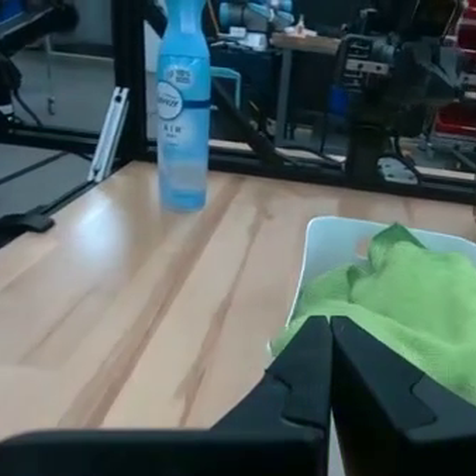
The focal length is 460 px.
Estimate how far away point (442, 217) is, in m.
0.624
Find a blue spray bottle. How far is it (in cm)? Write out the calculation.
Position in the image: (182, 71)
Edges: (158, 105), (209, 105)
Span in pixels = 209 - 158 = 51 px
True span ≈ 5.5 cm
Distance = focal length · true span / span in pixels = 460 · 5.5 / 51 = 49.6 cm
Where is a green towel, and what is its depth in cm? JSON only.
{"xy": [414, 295], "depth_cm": 27.4}
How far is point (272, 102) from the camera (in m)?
2.598
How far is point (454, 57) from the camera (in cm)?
46.9
